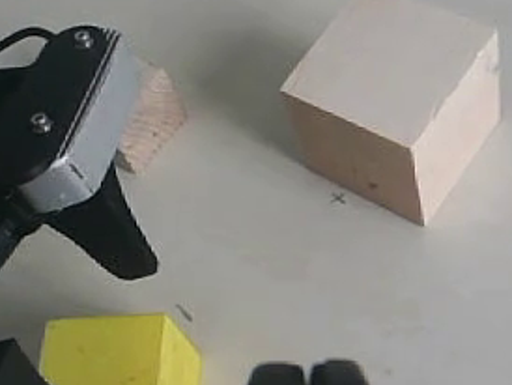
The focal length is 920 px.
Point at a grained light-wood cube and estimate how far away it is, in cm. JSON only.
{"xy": [393, 98], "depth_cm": 44.8}
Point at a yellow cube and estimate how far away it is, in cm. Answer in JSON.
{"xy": [126, 370], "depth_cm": 42.0}
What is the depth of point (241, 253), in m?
0.511
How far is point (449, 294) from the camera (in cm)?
47.5
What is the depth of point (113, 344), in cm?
42.9
